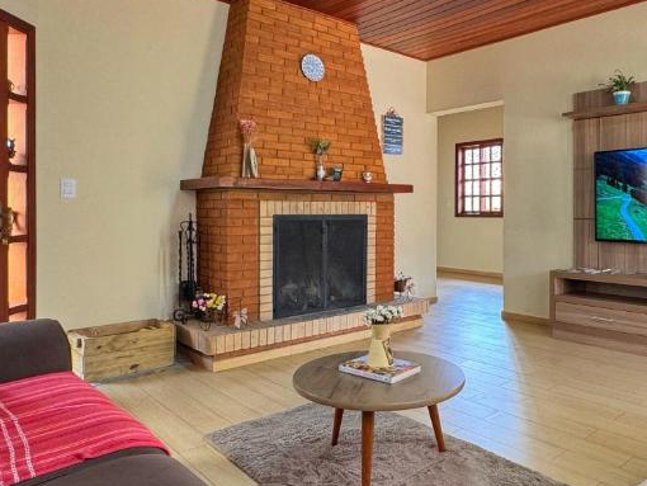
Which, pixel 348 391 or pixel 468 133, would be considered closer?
pixel 348 391

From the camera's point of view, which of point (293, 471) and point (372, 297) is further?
point (372, 297)

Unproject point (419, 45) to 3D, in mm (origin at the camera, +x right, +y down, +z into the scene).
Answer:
(969, -1936, 5063)

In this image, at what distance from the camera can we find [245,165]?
12.8 ft

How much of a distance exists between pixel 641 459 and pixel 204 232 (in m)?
3.09

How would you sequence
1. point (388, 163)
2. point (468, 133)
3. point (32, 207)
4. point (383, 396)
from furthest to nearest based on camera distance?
1. point (468, 133)
2. point (388, 163)
3. point (32, 207)
4. point (383, 396)

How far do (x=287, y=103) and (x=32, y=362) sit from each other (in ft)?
8.82

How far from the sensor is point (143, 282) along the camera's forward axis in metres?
3.98

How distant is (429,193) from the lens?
18.1 ft

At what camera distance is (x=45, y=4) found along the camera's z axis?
3456 mm

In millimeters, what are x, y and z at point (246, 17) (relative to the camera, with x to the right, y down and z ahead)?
(-519, -1654, 3966)

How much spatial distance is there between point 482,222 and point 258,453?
5.86 meters

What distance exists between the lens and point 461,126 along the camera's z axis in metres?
7.65

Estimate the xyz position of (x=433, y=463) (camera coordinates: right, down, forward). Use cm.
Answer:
(46, 88, 216)

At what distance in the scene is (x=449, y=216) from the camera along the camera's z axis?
7.99 meters

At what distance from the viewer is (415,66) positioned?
18.0ft

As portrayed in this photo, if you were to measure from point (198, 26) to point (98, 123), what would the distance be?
104 cm

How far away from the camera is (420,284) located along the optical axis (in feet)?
18.3

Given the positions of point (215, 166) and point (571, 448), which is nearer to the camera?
point (571, 448)

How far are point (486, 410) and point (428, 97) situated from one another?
147 inches

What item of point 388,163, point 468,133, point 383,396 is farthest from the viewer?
point 468,133

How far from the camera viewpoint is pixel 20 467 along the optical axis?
1.38m

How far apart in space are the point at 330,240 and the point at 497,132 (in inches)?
159
